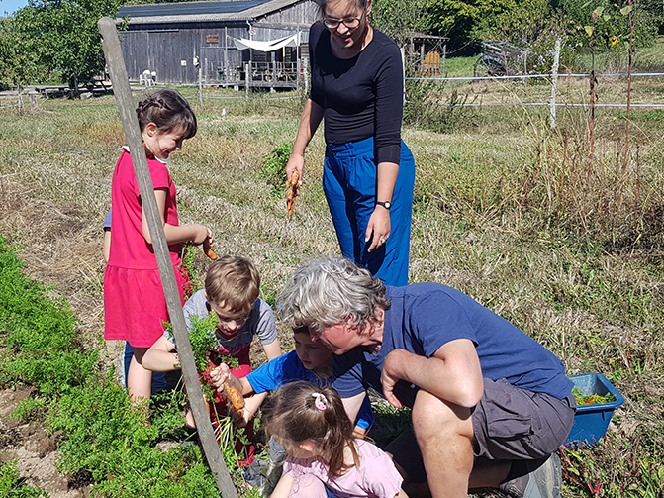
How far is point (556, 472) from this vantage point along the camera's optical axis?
8.43 ft

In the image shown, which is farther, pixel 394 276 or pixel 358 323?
pixel 394 276

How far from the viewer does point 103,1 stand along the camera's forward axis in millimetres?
28060

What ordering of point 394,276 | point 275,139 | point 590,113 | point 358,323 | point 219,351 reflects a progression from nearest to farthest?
point 358,323, point 219,351, point 394,276, point 590,113, point 275,139

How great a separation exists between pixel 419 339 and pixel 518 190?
14.4ft

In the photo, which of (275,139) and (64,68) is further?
(64,68)

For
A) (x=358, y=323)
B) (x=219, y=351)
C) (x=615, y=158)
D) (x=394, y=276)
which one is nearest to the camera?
(x=358, y=323)

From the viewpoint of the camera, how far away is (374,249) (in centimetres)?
322

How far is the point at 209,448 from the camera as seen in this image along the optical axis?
7.55 ft

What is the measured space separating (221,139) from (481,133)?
4681 mm

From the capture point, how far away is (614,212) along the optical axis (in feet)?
18.0

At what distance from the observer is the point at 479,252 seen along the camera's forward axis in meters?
5.27

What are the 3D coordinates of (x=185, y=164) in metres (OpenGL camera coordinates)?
(-2.17, 1.24, -10.04)

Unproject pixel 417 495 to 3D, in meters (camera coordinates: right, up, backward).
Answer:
(0.34, -0.97, -2.71)

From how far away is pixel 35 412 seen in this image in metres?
3.44

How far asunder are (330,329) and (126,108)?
93cm

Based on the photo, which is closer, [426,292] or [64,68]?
[426,292]

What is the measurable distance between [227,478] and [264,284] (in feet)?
7.93

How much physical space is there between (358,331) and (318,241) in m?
3.63

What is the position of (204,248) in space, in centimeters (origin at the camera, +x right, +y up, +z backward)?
(-57, 0, -302)

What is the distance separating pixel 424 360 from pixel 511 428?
0.40m

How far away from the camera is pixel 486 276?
4.92 meters

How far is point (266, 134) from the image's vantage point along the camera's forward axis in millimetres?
13023
